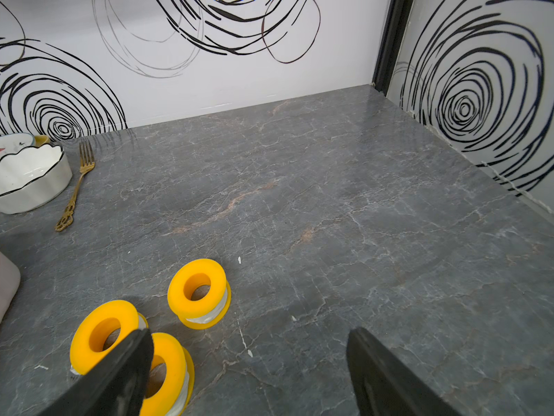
- With the white fluted bowl seen at x=5, y=195 as the reference, is the yellow-topped spool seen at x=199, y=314 to its left or right in the image?
- Right.
- Vertical direction only, in the image: which way is the yellow-topped spool from the white fluted bowl seen at x=5, y=195, up or down?
- Down.
- Does the yellow-topped spool lie closer to the camera than the white fluted bowl seen at x=5, y=195, or farther from it?
- Closer.
